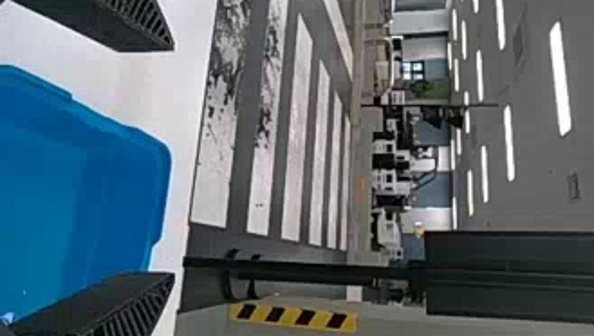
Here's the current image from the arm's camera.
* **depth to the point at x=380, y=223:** 26.0 feet
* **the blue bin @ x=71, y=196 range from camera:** 1.5 feet
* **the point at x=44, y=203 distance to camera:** 1.4 feet
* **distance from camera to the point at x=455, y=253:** 5.2 feet
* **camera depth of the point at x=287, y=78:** 11.8 feet
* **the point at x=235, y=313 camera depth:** 8.1 feet
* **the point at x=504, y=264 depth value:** 4.9 feet
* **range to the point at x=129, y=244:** 1.5 feet
